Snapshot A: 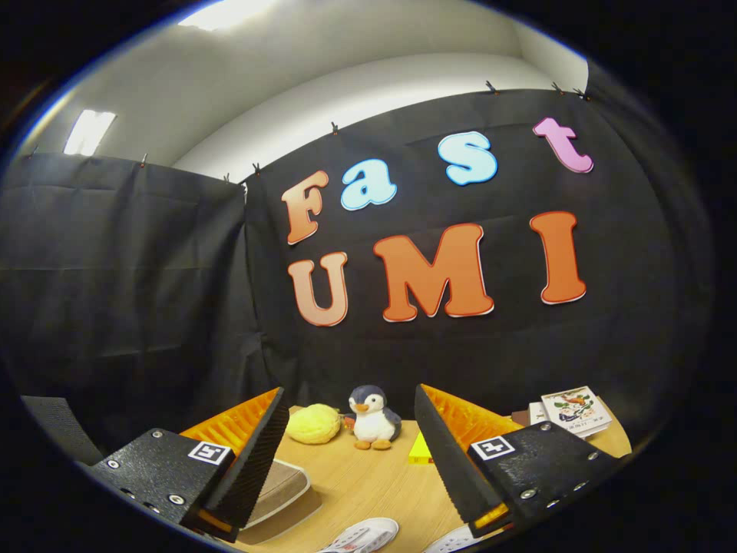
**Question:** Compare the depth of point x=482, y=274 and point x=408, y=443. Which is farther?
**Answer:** Point x=482, y=274

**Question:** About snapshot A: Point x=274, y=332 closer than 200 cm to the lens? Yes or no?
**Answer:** Yes

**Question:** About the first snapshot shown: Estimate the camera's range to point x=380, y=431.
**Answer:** 55.7 cm

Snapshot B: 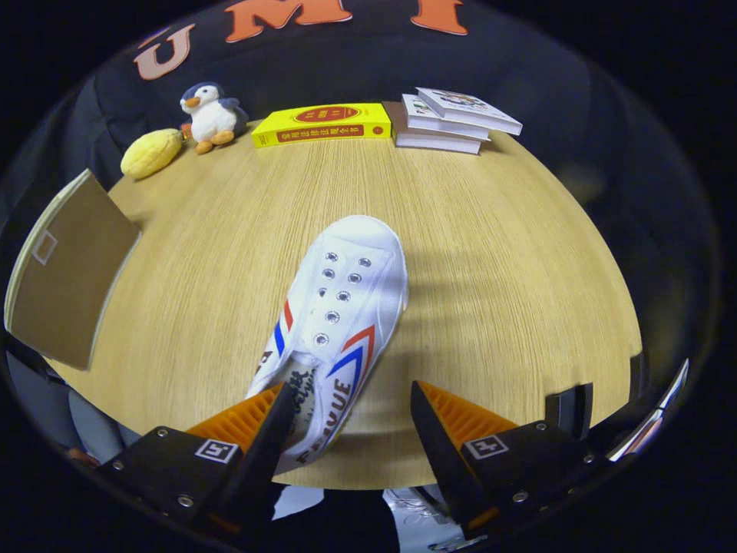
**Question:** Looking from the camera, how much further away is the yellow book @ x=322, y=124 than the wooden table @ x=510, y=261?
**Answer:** 12.8 cm

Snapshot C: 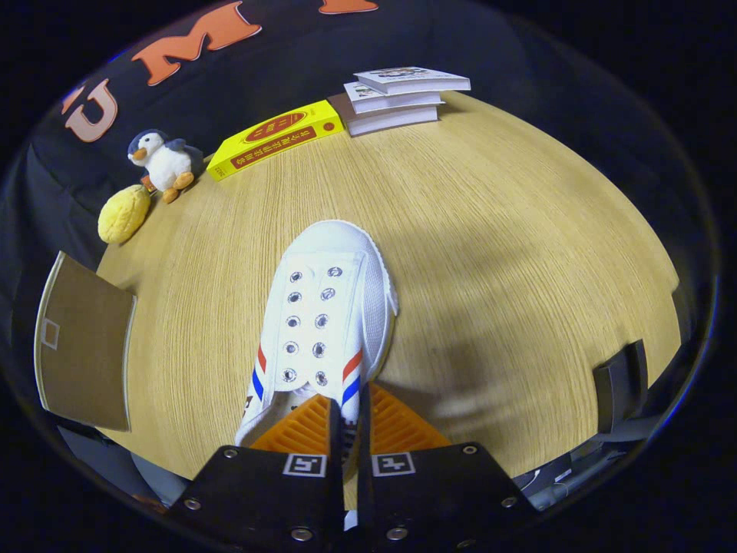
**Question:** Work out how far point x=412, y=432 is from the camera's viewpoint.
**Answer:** 8.7 cm

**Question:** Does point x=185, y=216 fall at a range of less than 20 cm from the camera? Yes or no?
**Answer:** No

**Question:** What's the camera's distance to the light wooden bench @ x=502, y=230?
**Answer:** 21.2 cm

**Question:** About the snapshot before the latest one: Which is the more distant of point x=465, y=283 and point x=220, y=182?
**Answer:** Point x=220, y=182

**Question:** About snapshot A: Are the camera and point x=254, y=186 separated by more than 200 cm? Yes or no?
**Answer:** No

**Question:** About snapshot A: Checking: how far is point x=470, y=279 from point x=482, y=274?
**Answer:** 4.4 cm

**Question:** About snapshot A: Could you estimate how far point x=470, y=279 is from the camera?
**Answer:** 74.1 cm

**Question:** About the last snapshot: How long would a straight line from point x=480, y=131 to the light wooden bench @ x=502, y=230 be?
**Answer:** 25.5 cm

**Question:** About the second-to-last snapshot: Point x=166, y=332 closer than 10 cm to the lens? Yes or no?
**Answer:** No

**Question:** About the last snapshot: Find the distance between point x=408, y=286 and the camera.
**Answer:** 20.1 cm

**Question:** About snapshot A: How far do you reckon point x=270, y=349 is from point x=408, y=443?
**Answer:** 85.2 cm

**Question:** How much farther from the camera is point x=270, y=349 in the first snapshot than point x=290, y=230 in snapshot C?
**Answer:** 87.2 cm

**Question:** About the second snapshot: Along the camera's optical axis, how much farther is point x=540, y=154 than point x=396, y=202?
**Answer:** 27.4 cm

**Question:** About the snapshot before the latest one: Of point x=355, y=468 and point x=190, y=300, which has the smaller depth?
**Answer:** Point x=355, y=468

